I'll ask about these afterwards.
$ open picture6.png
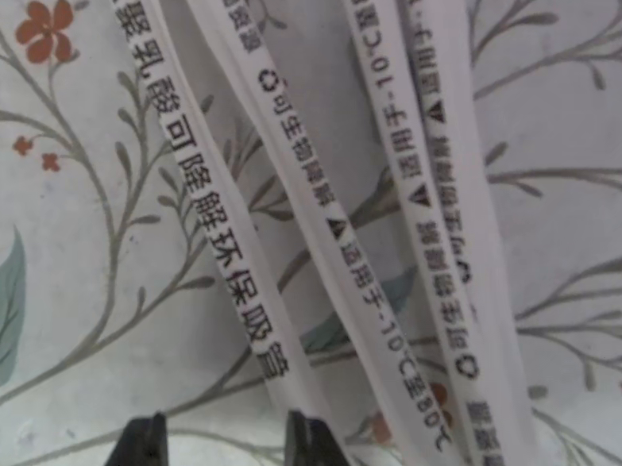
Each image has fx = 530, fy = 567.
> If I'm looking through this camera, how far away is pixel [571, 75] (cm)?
11.2
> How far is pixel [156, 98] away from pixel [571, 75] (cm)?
8.3
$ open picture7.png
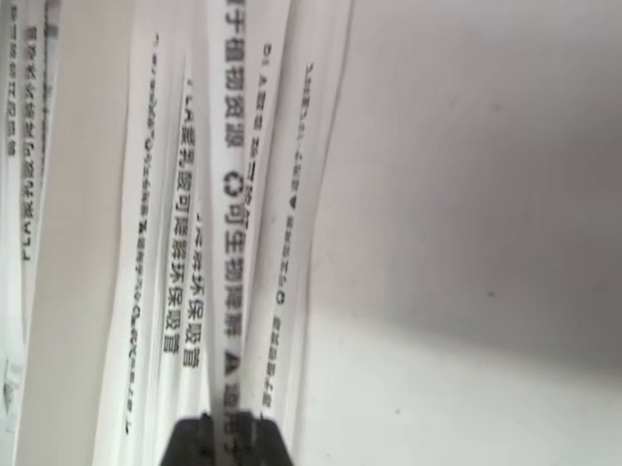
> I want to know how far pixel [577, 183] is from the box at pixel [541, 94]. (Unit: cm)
2.7
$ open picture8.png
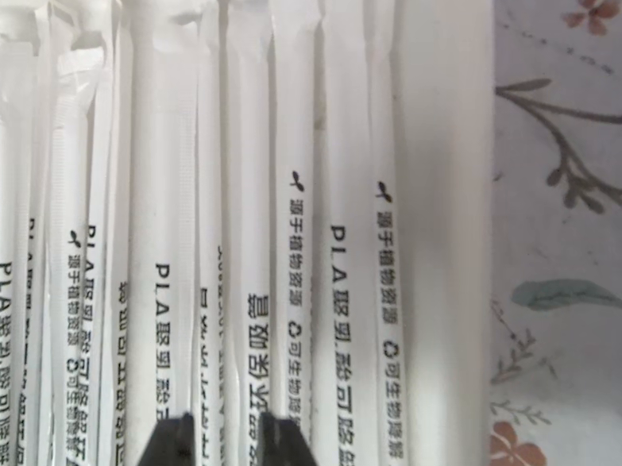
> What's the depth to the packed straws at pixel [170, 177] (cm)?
15.9
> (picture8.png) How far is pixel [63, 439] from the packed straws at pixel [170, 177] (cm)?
8.8
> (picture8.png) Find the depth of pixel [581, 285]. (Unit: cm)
14.3
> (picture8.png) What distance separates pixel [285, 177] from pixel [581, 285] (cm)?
7.6
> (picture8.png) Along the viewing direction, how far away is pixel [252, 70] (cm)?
15.1
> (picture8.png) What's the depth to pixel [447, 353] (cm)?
15.1
